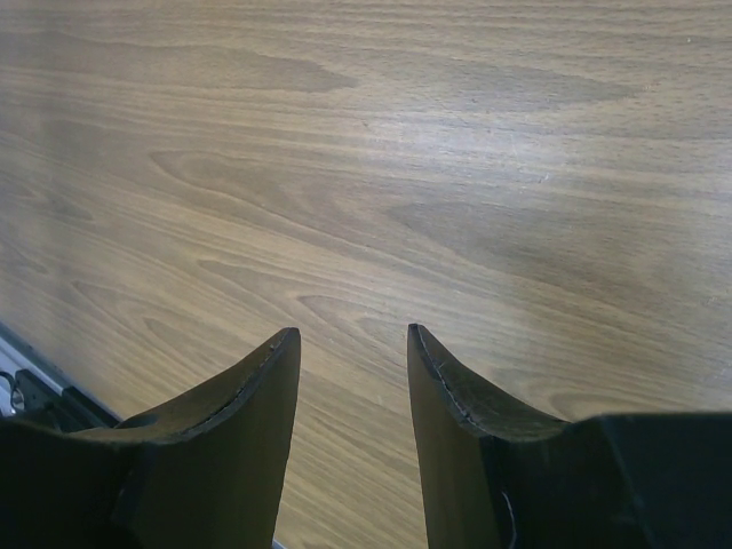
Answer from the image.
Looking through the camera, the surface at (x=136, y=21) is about 34.4 centimetres away.
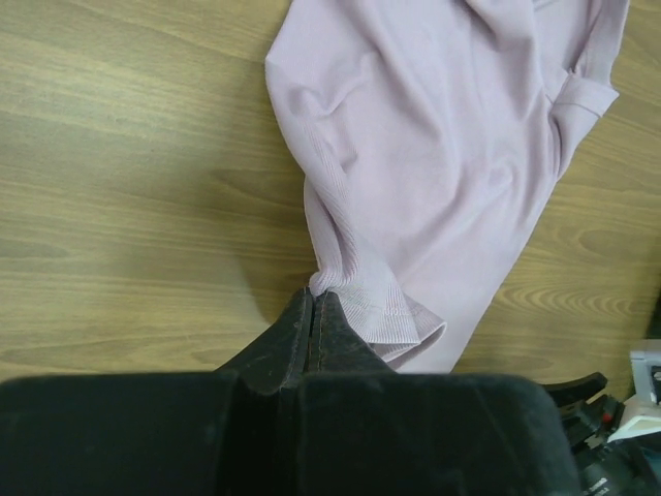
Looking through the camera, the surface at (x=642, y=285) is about 48.2 centimetres away.
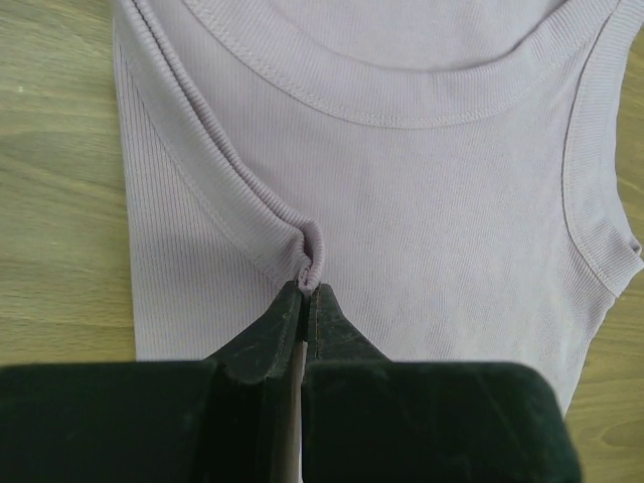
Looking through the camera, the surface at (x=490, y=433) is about 3.1 centimetres away.
